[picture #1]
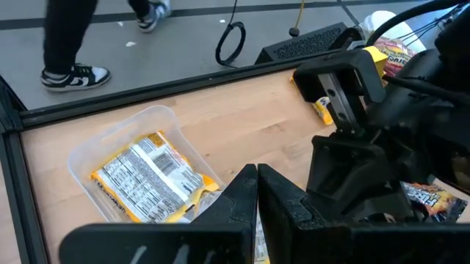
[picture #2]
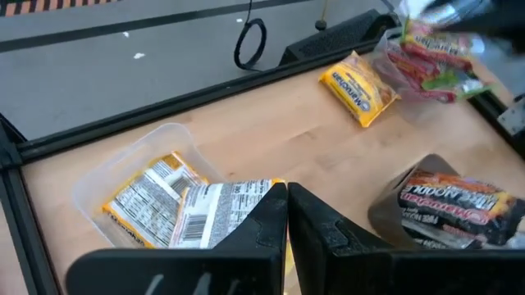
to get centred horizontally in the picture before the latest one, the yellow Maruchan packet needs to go right.
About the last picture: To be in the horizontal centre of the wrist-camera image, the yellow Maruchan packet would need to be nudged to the left.
